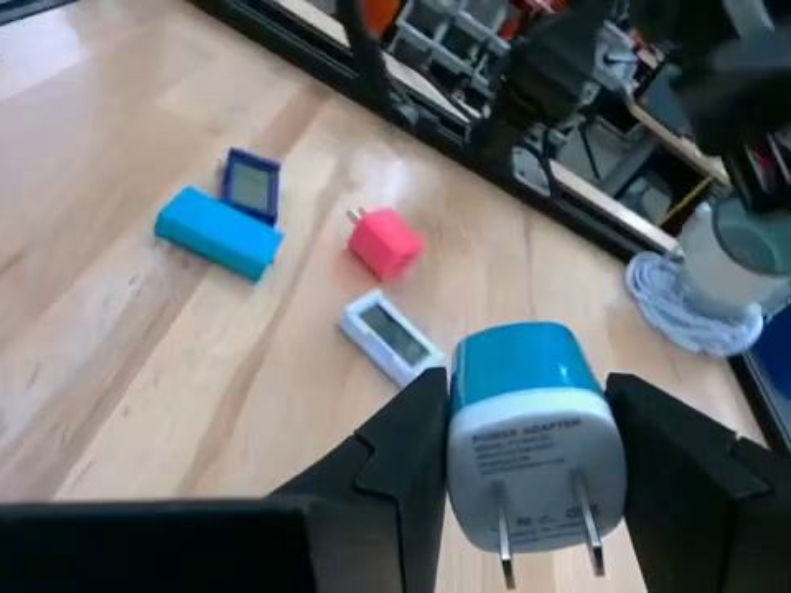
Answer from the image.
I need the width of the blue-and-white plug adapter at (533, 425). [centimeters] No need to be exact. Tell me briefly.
The breadth of the blue-and-white plug adapter at (533, 425) is about 3 cm.

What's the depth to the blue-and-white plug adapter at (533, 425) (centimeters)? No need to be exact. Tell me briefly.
The z-distance from the camera to the blue-and-white plug adapter at (533, 425) is 8 cm.

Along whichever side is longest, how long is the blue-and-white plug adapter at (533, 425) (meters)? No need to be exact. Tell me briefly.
Measured along its longest side, the blue-and-white plug adapter at (533, 425) is about 0.04 m.

